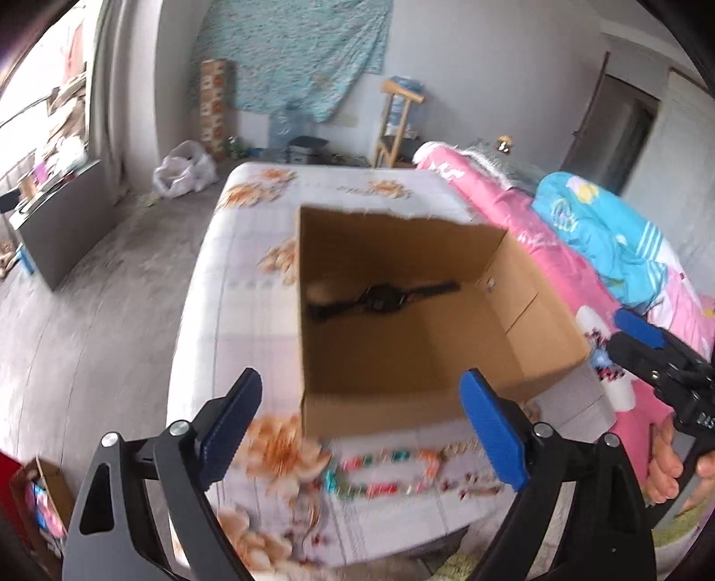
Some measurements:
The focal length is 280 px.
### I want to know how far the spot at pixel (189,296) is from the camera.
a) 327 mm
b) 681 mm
a

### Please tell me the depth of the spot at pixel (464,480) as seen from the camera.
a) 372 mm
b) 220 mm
b

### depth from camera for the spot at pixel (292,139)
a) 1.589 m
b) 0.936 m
a

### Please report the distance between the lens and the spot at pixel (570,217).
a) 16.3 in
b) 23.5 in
b

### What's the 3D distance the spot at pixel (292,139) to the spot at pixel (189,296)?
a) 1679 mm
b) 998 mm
a

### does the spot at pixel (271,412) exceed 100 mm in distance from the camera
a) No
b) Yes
b

